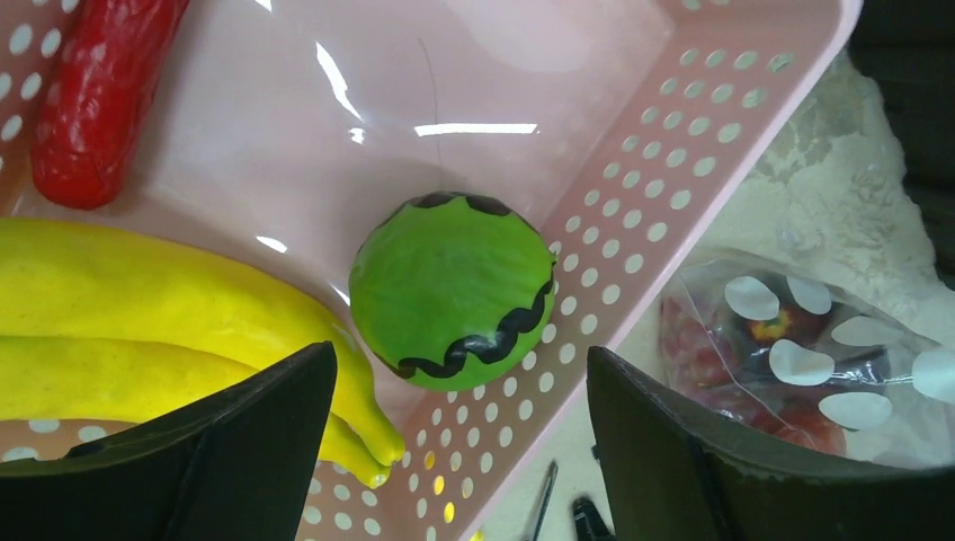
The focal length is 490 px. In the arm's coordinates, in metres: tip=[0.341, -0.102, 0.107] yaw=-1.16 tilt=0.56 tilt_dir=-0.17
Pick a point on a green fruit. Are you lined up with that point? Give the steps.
Green fruit: pixel (452, 269)
Spot straight below the gripper: (445, 327)
Offset right in the image ≈ 0.004 m
Offset up in the image ≈ 0.018 m
Image right, in the arm's axes = (cos(yaw), sin(yaw)) = (cos(-1.16), sin(-1.16)) = (0.399, -0.917)
Image up, in the arm's axes = (-sin(yaw), cos(yaw)) = (0.917, 0.399)
Move = offset right * image right + offset up * image up = 0.004 * (0.399, -0.917) + 0.018 * (0.917, 0.399) = (0.018, 0.004) m
New position = tip + move = (0.341, -0.102) + (0.018, 0.004) = (0.359, -0.098) m
Distance to move = sqrt(0.018^2 + 0.004^2) = 0.018 m
Lined up (within 0.02 m)? 0.018 < 0.02, so yes
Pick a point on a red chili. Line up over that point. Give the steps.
Red chili: pixel (100, 92)
Spot straight below the gripper: (445, 327)
Offset right in the image ≈ -0.096 m
Offset up in the image ≈ 0.072 m
Image right, in the arm's axes = (cos(yaw), sin(yaw)) = (cos(-1.16), sin(-1.16)) = (0.399, -0.917)
Image up, in the arm's axes = (-sin(yaw), cos(yaw)) = (0.917, 0.399)
Move = offset right * image right + offset up * image up = -0.096 * (0.399, -0.917) + 0.072 * (0.917, 0.399) = (0.028, 0.117) m
New position = tip + move = (0.341, -0.102) + (0.028, 0.117) = (0.369, 0.015) m
Distance to move = sqrt(0.028^2 + 0.117^2) = 0.120 m
Lined up already (within 0.02 m)? 0.120 >= 0.02, so no
